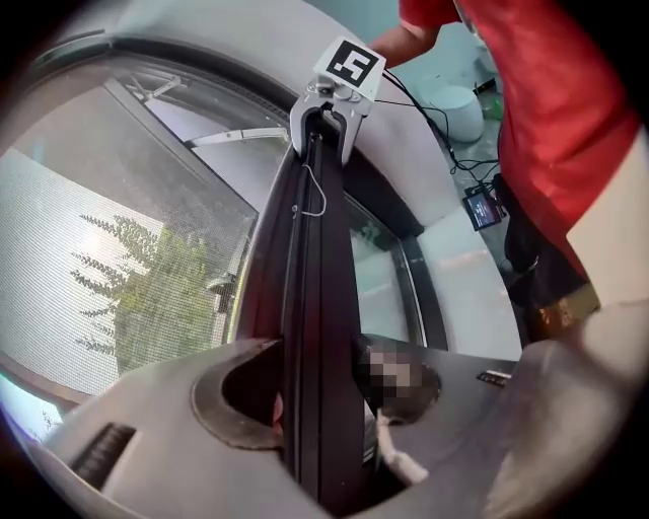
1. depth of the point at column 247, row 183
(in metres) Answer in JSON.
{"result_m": 0.479}
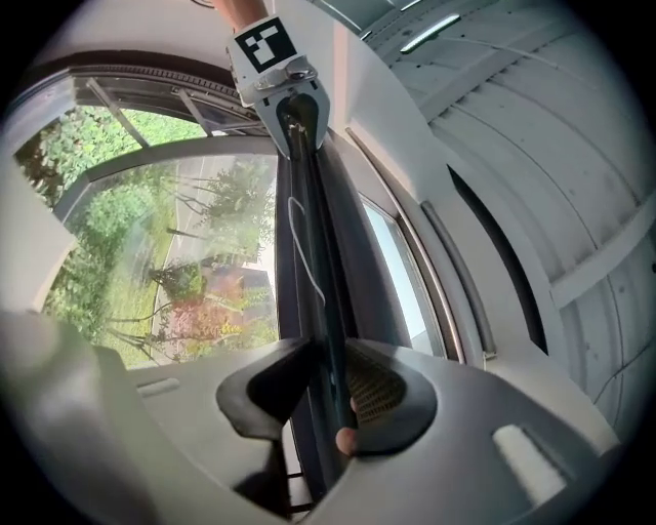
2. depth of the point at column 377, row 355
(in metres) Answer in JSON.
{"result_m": 0.076}
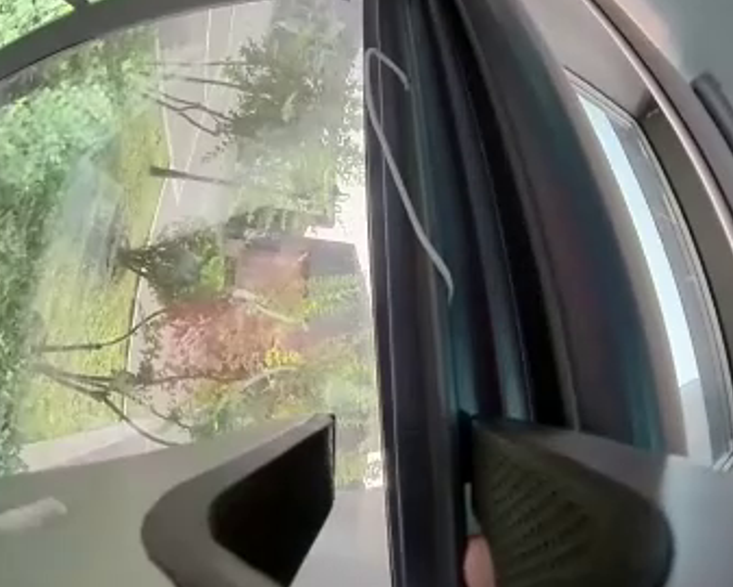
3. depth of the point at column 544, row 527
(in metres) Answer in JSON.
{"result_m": 0.064}
